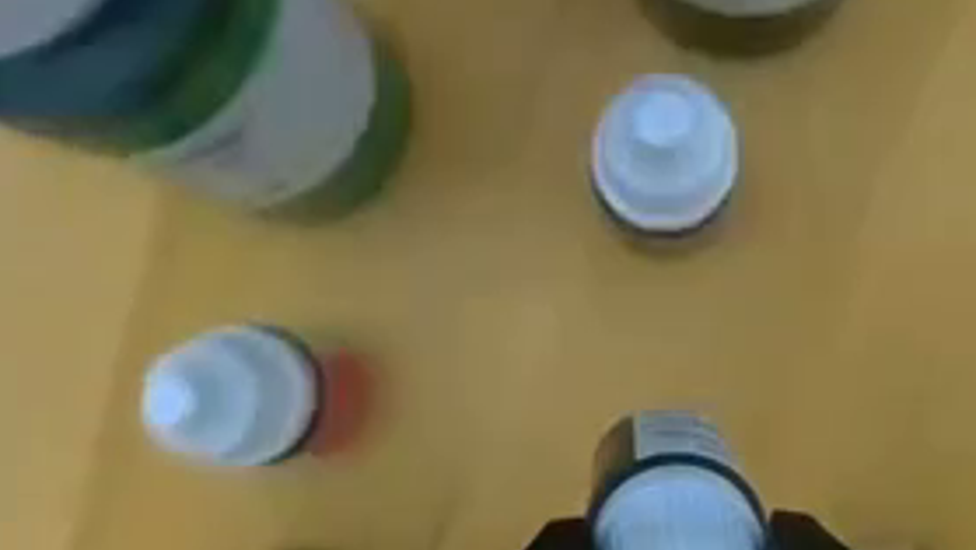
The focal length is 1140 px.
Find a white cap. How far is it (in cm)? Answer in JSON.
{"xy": [666, 145], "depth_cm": 12.4}
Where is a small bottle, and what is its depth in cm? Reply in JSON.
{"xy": [673, 502], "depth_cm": 10.0}
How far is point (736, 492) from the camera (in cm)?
10.3
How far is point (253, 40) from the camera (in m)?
0.11
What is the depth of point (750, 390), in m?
0.17
